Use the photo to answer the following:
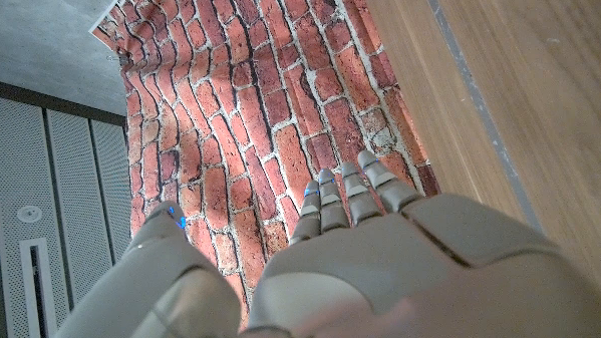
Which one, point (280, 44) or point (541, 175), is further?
point (280, 44)

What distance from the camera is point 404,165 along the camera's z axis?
49.2 cm

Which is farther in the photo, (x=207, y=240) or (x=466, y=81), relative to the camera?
(x=207, y=240)

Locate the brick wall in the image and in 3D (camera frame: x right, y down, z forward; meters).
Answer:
(263, 120), at (-0.097, -0.113, 0.580)

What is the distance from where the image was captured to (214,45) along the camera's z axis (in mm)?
775

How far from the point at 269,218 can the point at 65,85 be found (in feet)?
4.66

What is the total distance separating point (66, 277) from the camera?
100.9 cm

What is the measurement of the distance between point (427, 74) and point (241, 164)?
19.35 inches

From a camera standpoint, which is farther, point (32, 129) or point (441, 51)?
point (32, 129)

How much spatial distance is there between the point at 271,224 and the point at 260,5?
62.0 centimetres

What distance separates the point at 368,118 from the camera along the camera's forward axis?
1.715 ft

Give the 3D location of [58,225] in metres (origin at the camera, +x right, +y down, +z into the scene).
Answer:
(-1.166, 0.251, 1.048)

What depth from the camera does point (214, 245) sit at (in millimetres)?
592

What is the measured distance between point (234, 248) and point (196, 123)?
0.40 meters

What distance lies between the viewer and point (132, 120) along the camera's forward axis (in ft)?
2.69

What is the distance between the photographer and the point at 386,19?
1.491 ft

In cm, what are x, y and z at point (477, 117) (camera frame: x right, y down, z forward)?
(20.1, -5.3, 26.0)

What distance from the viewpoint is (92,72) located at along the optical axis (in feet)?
3.86
